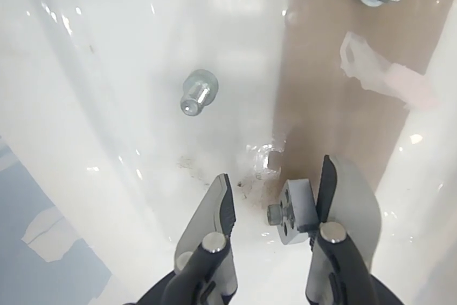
width of the stubby silver bolt @ column 200, row 88? -> 1.4 centimeters
So how far away from us is the stubby silver bolt @ column 200, row 88 in this picture? -> 10.1 centimeters
